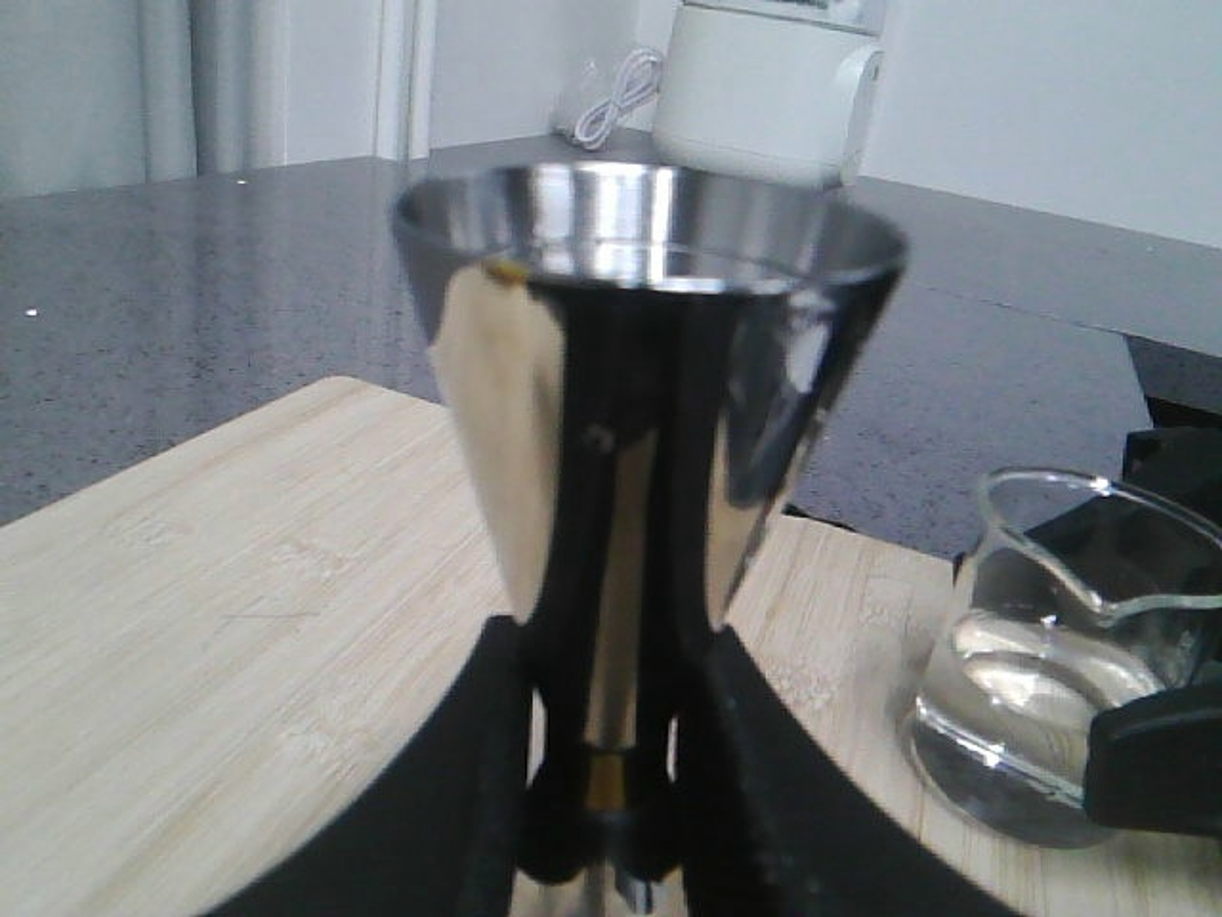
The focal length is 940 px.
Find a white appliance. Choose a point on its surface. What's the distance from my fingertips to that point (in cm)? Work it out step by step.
Where the fingertips would meet: at (608, 687), depth ≈ 11.6 cm
White appliance: at (770, 81), depth ≈ 89.1 cm
Forward = object depth − fingertip depth = 89.1 − 11.6 = 77.5 cm
Right of the fingertips ≈ 15.0 cm
Down from the fingertips ≈ -35.2 cm
Straight-line distance = √(forward² + right² + down²) = √(77.5² + 15.0² + (-35.2)²) = 86.4 cm
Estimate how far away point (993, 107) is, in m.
1.13
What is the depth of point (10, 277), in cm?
43.7
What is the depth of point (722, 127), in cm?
91.7
